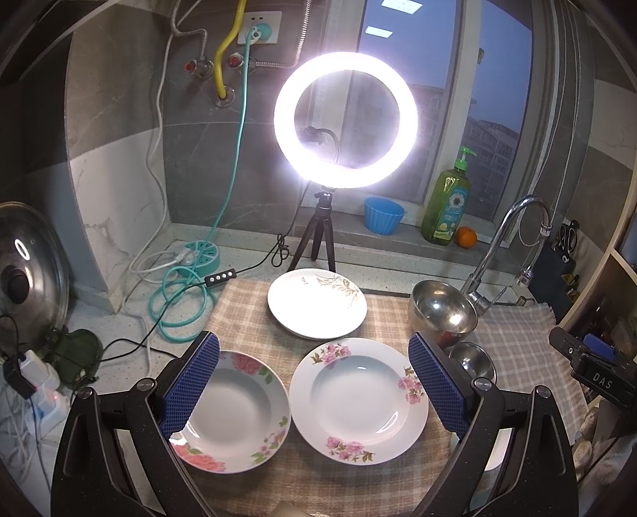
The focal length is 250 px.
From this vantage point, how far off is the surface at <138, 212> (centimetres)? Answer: 44.8 cm.
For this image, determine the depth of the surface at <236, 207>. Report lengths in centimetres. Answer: 58.1 cm.
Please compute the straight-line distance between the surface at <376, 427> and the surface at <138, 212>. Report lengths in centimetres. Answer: 62.3 cm.
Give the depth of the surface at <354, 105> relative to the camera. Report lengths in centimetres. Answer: 53.1 cm.
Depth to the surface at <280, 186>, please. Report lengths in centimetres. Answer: 54.6 cm.
